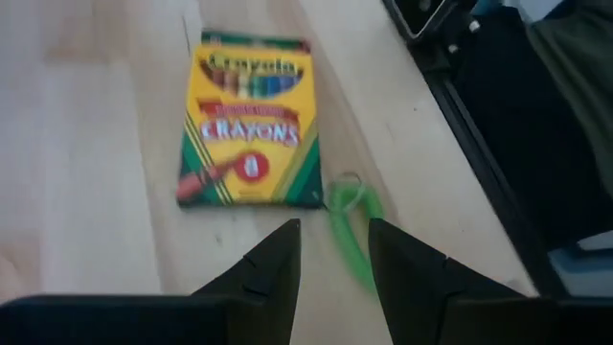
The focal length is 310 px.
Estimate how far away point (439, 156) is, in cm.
19.4
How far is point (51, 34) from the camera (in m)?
0.172
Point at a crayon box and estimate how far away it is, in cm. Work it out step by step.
Position in the image: (250, 149)
Opposite edges: (185, 118), (315, 120)
Size in the image = √((315 − 185)² + (120 − 118)²) = 130 px
Actual size ≈ 6.9 cm
Distance = focal length × actual size / size in the image = 310 × 6.9 / 130 = 16.5 cm
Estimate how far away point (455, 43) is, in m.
0.203
